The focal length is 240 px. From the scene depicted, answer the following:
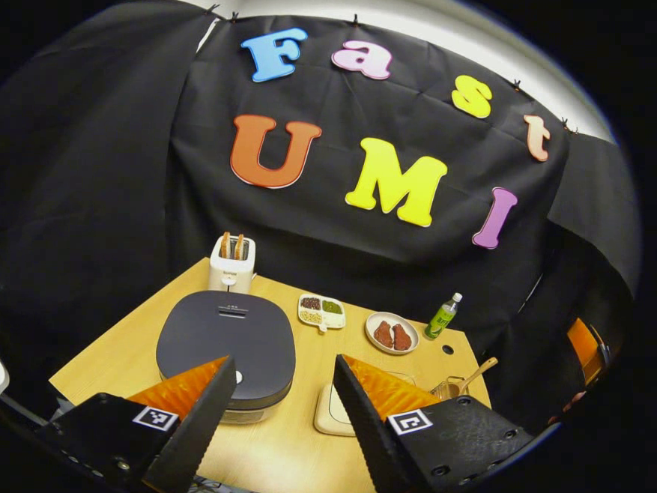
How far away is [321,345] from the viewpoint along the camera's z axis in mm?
556

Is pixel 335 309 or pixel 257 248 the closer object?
pixel 335 309

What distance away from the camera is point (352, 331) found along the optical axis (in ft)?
2.103

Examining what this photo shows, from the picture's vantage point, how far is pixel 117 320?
2.061ft

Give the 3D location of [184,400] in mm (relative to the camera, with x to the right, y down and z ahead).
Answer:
(-61, 78, 70)

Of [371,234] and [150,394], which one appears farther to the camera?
[371,234]

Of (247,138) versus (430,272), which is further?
(430,272)

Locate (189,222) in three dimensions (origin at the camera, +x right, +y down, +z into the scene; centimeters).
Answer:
(-53.1, -11.4, 80.4)

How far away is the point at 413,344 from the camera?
624 millimetres

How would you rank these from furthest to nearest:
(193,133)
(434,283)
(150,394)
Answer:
(434,283)
(193,133)
(150,394)

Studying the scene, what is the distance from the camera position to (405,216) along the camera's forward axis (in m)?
0.809

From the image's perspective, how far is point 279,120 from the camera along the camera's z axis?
699mm

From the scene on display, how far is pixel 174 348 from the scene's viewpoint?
0.242 m

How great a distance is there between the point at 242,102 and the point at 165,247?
717 millimetres

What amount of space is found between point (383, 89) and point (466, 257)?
76.4 centimetres

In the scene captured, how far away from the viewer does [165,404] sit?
62 millimetres

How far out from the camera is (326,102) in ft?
2.229

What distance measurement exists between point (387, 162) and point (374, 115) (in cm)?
19.3

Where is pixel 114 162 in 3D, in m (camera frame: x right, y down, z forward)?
(-0.646, -0.319, 0.471)

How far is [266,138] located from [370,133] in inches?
13.84

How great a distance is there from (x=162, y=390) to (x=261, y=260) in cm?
79.3

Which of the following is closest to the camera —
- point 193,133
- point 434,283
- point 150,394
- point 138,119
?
point 150,394

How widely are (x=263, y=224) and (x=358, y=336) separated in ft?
1.716
